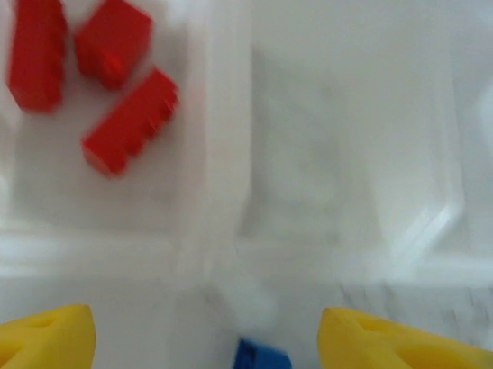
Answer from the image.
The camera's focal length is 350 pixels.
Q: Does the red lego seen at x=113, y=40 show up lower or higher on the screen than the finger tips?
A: Higher
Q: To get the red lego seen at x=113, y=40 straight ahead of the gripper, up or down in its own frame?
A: Up
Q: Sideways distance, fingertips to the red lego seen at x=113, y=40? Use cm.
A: 5.6 centimetres left
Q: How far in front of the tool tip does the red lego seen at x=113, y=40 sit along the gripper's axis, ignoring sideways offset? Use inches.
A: Roughly 6.1 inches
